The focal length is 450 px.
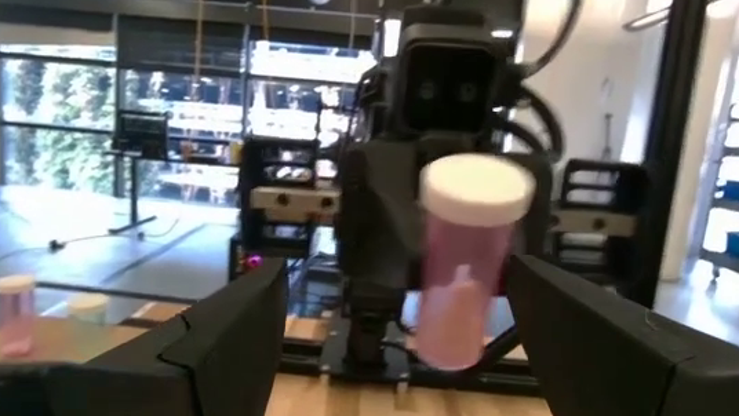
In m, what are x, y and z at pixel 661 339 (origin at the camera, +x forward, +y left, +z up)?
(0.065, -0.042, -0.019)

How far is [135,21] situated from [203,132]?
48.43 inches

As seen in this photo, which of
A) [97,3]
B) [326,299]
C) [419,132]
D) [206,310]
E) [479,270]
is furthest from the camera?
[97,3]

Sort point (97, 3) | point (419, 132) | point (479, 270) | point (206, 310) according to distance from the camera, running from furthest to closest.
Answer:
point (97, 3)
point (419, 132)
point (479, 270)
point (206, 310)

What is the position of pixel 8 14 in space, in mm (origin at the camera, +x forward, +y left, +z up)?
(4029, 3403, 1828)

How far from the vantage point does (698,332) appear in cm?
6.8

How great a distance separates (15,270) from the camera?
9.286 ft

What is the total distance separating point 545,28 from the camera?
4.166m

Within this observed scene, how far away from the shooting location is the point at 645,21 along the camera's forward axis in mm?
4004

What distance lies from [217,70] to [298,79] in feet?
2.592

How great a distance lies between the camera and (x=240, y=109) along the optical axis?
4.217 m

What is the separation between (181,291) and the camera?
111.10 inches

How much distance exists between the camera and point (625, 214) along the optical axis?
0.665ft

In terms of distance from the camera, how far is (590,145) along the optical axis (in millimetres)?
4222

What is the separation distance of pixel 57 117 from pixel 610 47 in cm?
526.5

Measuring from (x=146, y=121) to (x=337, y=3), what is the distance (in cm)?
208.7

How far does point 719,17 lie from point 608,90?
969 mm

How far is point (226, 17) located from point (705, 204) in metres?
4.708

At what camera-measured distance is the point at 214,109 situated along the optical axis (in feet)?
13.789

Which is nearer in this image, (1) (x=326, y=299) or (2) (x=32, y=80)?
(1) (x=326, y=299)

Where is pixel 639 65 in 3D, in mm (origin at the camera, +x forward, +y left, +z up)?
(4109, -2471, 1311)

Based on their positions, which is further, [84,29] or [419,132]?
[84,29]

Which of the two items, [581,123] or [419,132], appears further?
[581,123]
